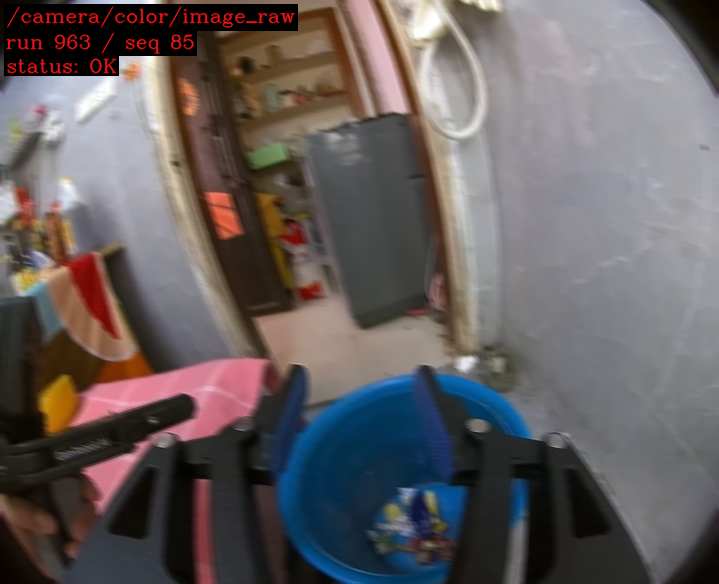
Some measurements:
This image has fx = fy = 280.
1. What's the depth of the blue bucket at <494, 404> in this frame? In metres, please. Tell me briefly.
It's 0.249 metres away.
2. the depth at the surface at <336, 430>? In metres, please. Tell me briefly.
It's roughly 0.318 metres from the lens.
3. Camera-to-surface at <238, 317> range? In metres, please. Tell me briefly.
That's 0.745 metres.
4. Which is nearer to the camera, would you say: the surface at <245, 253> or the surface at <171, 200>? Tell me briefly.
The surface at <171, 200> is in front.
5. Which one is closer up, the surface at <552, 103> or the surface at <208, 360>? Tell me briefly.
The surface at <552, 103> is nearer.
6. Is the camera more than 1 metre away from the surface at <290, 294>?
Yep.
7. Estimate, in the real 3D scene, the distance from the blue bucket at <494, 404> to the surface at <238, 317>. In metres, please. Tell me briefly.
0.697 metres
